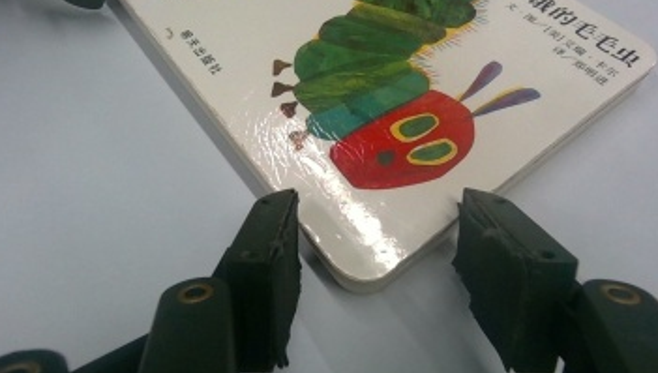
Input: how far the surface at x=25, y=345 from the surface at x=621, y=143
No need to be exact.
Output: roughly 7 inches
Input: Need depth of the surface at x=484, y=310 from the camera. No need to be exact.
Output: Roughly 3 inches.
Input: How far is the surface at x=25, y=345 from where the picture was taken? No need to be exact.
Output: 4 inches.
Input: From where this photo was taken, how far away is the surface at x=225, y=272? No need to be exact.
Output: About 3 inches from the camera.
